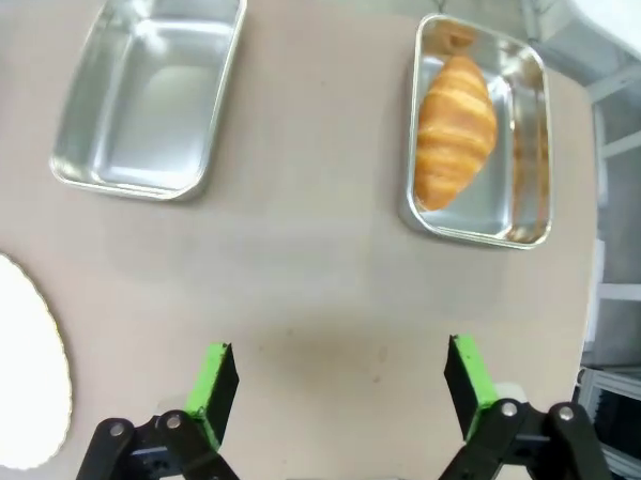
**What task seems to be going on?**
Probably moving food between trays

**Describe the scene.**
Two shiny metal trays sit on a pale beige table, the left one empty and the right one holding a golden croissant. Part of a round white object shows at the left edge. Two black gripper parts with bright green pieces reach in from the bottom.

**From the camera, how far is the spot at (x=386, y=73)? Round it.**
roughly 13 in

